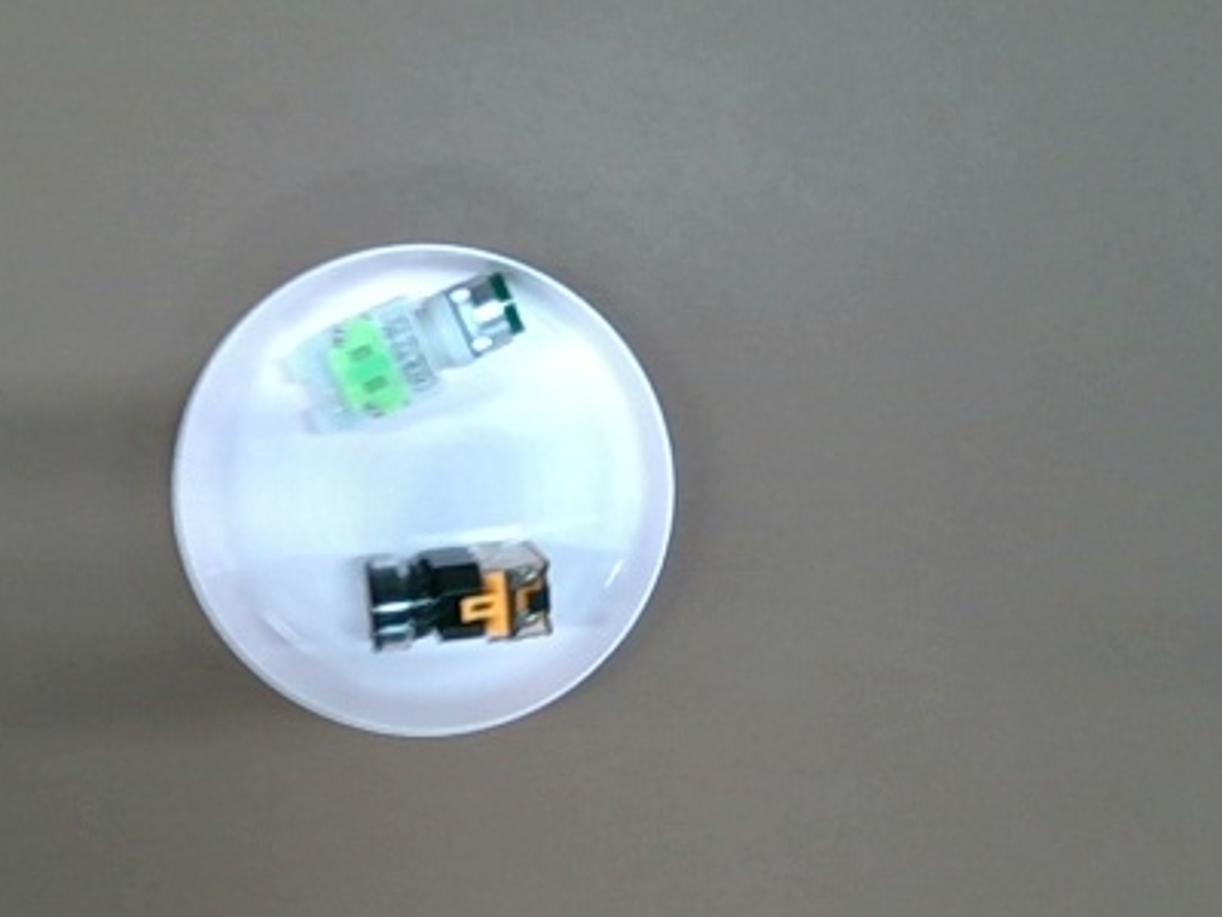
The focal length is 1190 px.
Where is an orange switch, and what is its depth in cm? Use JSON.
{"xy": [456, 597], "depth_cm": 42.6}
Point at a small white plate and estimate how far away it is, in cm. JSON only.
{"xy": [255, 502], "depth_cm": 45.1}
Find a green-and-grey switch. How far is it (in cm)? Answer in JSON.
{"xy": [401, 356], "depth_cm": 41.1}
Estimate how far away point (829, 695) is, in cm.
47.9
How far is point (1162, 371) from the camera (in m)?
0.449
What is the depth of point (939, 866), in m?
0.501
